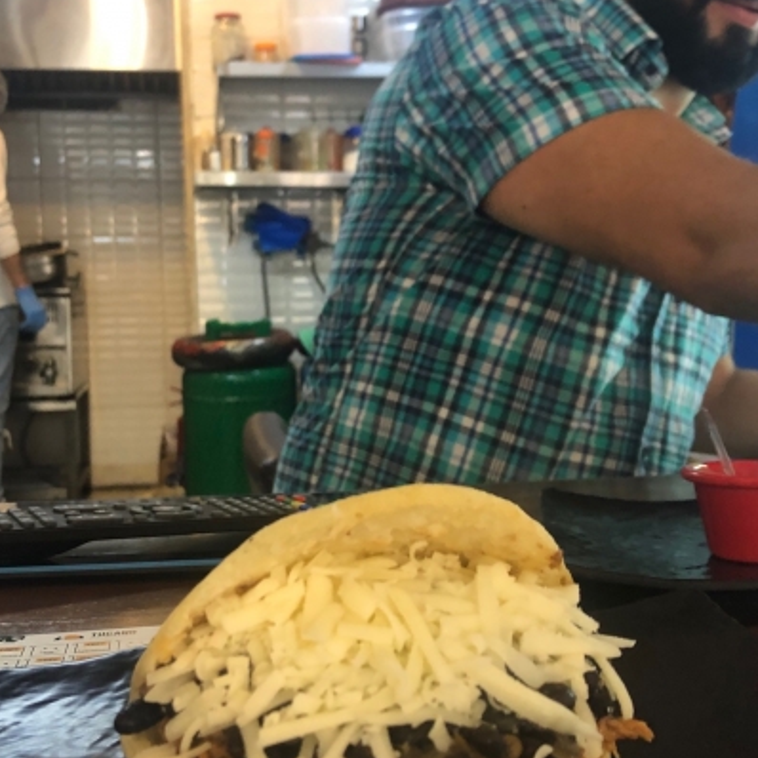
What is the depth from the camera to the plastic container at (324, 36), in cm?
365.2
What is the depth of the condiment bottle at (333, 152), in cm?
376.8
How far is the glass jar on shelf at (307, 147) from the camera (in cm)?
374.4
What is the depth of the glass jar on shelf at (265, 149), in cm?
366.6
